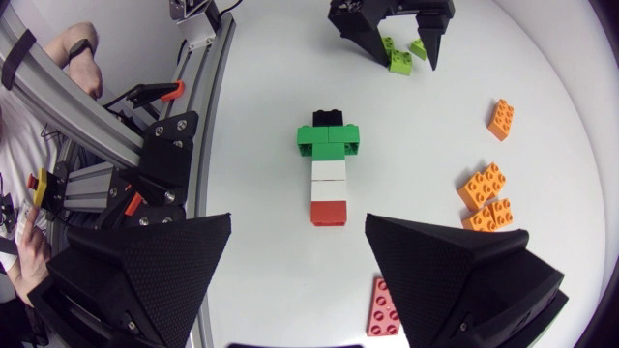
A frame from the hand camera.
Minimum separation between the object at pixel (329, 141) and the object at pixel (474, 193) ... 0.121 metres
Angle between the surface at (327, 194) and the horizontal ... 1 deg
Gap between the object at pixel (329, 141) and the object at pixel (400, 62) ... 0.121 metres
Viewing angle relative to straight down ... 21 deg
